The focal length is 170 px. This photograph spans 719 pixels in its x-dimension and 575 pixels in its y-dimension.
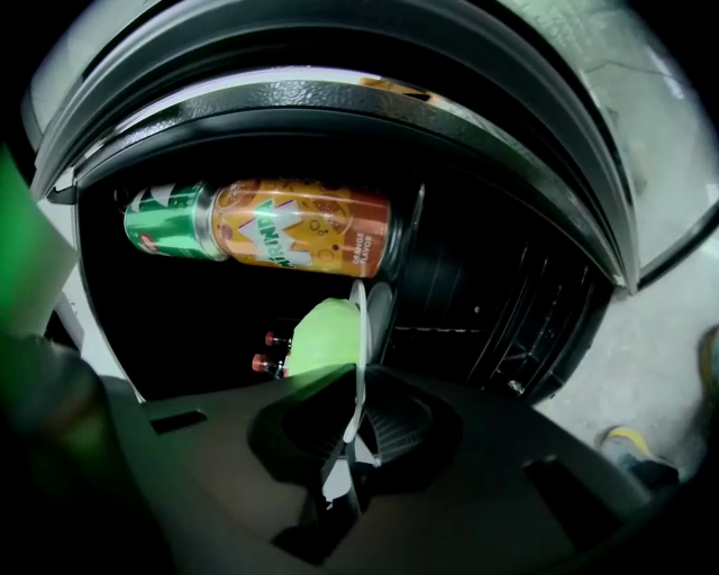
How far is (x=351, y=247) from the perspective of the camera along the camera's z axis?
85mm

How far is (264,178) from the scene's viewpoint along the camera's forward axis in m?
0.075

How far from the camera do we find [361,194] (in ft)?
0.261

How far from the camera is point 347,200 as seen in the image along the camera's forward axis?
0.257 feet

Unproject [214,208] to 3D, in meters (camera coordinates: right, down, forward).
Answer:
(-0.082, -0.043, 0.073)

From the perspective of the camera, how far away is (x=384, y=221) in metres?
0.081

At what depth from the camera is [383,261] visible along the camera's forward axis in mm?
90

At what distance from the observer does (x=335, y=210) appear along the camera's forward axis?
78mm

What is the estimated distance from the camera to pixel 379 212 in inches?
3.17

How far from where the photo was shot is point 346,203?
0.078 m
